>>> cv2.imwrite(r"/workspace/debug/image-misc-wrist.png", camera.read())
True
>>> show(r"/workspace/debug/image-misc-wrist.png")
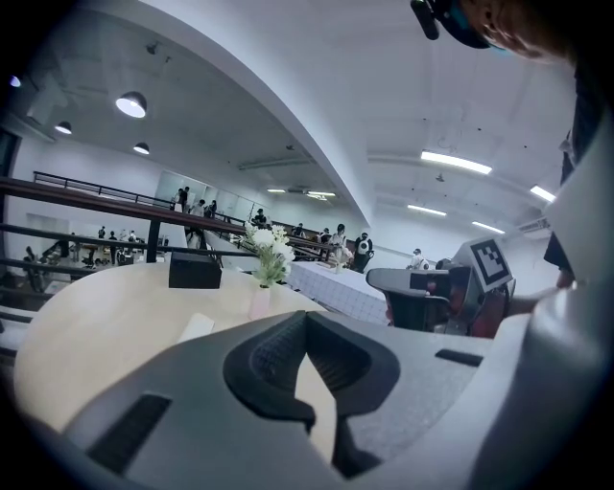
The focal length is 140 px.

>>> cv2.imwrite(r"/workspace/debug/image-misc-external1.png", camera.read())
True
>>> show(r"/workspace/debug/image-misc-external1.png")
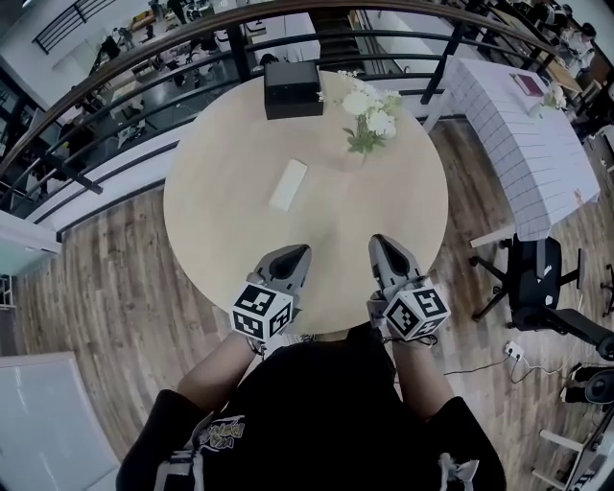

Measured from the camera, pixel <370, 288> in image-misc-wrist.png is 1.24 m away.
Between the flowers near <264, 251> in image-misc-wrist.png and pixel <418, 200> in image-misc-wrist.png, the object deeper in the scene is pixel <418, 200> in image-misc-wrist.png.
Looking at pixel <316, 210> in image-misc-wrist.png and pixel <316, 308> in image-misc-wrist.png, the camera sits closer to pixel <316, 308> in image-misc-wrist.png.
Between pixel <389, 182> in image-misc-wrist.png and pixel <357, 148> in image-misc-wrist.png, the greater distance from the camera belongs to pixel <389, 182> in image-misc-wrist.png.
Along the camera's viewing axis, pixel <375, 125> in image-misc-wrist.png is 2.11 m out.
